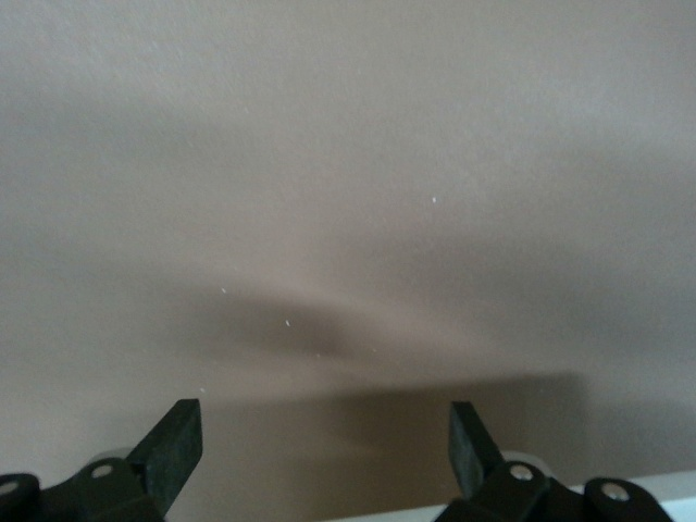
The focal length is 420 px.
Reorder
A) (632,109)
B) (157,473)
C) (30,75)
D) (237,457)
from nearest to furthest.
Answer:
(157,473), (30,75), (632,109), (237,457)

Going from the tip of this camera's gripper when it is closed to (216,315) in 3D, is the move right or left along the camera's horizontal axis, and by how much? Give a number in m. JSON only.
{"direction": "left", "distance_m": 0.057}

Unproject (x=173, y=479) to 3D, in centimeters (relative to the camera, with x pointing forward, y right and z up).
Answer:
(12.8, -5.4, -6.5)

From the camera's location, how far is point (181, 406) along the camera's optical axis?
5.57 inches

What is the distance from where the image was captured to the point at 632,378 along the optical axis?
0.778 ft

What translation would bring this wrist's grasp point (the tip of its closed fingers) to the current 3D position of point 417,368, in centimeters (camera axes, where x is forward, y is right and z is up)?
(6.2, 4.6, 0.7)

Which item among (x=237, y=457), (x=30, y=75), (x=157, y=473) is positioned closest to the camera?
(x=157, y=473)

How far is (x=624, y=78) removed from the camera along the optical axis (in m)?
0.195

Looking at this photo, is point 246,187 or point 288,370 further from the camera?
point 288,370

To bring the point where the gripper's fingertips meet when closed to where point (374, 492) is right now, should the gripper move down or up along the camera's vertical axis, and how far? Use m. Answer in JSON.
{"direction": "down", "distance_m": 0.070}

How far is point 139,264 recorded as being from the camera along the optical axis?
20.2cm

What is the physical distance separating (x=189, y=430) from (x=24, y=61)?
168mm

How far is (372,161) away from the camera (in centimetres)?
19.7

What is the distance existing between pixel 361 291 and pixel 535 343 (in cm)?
10.0

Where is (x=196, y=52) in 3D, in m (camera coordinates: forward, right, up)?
(0.180, -0.067, 0.092)

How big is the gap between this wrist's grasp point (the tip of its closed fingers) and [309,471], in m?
0.093

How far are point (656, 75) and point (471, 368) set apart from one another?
0.167m

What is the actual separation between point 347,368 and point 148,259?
4.46 inches

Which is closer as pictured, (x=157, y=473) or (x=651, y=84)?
(x=157, y=473)

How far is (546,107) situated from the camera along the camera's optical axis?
19.6 cm

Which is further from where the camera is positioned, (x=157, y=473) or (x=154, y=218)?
(x=154, y=218)

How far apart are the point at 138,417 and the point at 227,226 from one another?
0.115 m

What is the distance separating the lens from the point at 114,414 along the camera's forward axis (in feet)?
0.727

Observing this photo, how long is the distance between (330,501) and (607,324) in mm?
186

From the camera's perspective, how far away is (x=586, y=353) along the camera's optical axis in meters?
0.231

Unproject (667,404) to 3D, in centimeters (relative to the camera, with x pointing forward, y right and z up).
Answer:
(24.3, 18.4, -8.1)

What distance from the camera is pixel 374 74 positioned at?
7.37 inches
